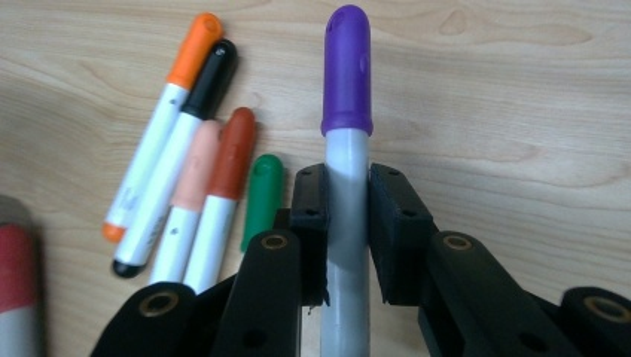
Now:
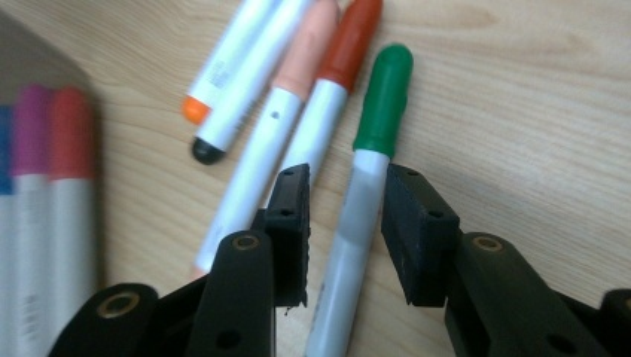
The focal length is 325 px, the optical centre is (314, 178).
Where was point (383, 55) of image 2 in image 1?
[256, 168]
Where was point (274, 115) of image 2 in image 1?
[173, 231]
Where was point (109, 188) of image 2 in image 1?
[51, 308]
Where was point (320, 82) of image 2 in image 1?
[209, 198]
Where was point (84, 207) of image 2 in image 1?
[23, 334]
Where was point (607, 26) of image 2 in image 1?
[438, 113]
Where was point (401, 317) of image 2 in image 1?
out of view
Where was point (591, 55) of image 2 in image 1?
[430, 139]
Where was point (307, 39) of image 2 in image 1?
[195, 161]
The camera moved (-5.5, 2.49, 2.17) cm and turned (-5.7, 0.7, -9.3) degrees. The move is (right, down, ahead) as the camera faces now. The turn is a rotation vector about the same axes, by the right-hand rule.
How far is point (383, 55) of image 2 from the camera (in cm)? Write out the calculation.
Same point in image 1: (256, 168)
Lens distortion: small
With the camera's turn undone = (256, 168) rotated by (5.7, -0.7, 9.3) degrees = (256, 126)
Shift in x = 256 - 383 = -127 px
Pixels from centre = 256 - 314 = -58 px
Depth = (focal length * move right - pixels from centre * move ahead) / shift = (325 * (-5.5) - (-58) * 2.17) / (-127) = (-1787.5 - (-125.86)) / (-127) = -1661.64 / (-127) = 13.1 cm
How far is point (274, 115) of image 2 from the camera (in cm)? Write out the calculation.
Same point in image 1: (173, 231)
Lens distortion: small
With the camera's turn undone = (173, 231) rotated by (5.7, -0.7, 9.3) degrees = (165, 175)
Shift in x = 165 - 274 = -109 px
Pixels from centre = 165 - 314 = -149 px
Depth = (focal length * move right - pixels from centre * move ahead) / shift = (325 * (-5.5) - (-149) * 2.17) / (-109) = (-1787.5 - (-323.33)) / (-109) = -1464.17 / (-109) = 13.4 cm
